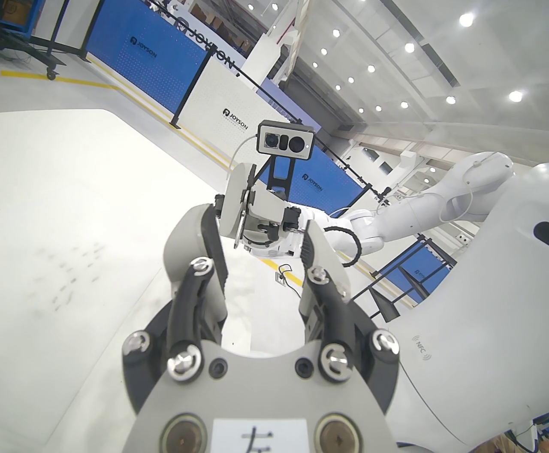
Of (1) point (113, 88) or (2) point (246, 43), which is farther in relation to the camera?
(2) point (246, 43)

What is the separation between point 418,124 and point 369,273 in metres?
5.171

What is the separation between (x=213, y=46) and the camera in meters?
2.491

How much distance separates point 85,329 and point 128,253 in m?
0.123

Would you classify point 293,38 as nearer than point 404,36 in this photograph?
No

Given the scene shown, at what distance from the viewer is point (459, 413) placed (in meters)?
0.240

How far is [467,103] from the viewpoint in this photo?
4.530m

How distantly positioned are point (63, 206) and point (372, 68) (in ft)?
25.268

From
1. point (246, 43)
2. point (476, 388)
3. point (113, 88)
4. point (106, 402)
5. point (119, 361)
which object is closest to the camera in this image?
point (106, 402)

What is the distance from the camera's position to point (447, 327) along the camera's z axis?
28.5 cm

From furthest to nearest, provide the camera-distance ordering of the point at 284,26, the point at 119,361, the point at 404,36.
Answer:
the point at 284,26 > the point at 404,36 > the point at 119,361

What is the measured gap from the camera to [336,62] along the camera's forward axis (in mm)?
6210

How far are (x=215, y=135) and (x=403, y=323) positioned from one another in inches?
128.72

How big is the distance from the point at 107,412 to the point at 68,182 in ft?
1.099

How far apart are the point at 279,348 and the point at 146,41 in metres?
3.790

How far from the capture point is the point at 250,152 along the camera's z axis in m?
3.158

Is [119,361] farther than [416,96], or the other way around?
[416,96]

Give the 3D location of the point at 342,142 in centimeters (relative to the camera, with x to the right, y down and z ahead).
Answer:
(268.6, -294.7, 712.2)

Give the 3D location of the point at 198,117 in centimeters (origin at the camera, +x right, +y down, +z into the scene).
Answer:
(-99.5, -158.6, 293.9)

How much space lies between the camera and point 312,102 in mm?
7184

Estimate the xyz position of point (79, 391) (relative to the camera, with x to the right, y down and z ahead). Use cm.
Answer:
(-17.7, 15.6, 17.4)

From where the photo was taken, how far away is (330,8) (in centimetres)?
493.6

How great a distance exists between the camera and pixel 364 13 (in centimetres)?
455.7
